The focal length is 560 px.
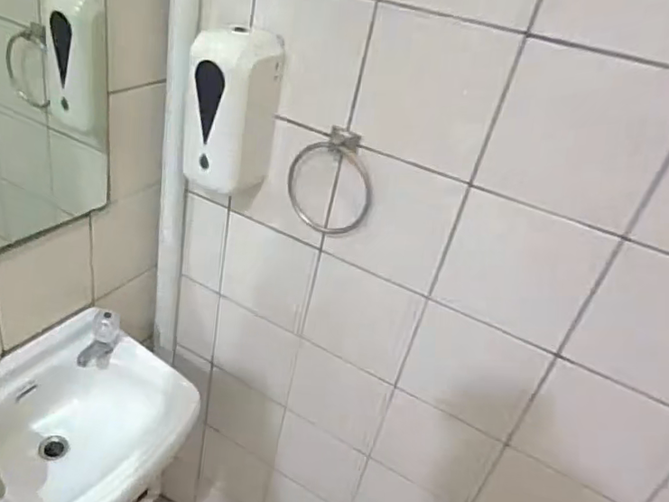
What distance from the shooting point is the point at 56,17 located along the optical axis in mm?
912

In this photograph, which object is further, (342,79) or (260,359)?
(260,359)

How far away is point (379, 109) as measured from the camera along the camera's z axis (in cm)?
84.8

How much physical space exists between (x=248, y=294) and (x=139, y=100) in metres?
0.42

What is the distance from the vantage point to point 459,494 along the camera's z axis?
3.438ft

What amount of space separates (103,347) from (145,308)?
0.18 m

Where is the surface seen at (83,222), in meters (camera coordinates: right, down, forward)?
(-0.440, -0.050, 0.935)

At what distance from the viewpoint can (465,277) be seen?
87.9 centimetres

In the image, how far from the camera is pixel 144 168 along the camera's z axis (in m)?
0.99

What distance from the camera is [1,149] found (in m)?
1.32

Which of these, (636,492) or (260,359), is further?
(260,359)

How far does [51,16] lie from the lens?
3.003 ft

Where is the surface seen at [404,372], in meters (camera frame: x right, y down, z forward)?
(0.117, 0.213, 0.996)

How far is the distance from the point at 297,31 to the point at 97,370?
678 mm

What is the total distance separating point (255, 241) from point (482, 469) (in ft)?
1.86

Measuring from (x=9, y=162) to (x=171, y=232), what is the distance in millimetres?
594

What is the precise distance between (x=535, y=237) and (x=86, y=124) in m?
0.80

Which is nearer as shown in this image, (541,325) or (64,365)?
(541,325)

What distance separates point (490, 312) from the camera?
2.884 ft

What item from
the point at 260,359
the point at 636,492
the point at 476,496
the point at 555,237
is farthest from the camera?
the point at 260,359

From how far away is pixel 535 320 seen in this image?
84.8cm

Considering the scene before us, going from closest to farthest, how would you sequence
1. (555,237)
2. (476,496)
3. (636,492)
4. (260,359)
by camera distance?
1. (555,237)
2. (636,492)
3. (476,496)
4. (260,359)

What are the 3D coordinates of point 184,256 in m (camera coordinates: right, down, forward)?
(-0.312, 0.012, 1.127)
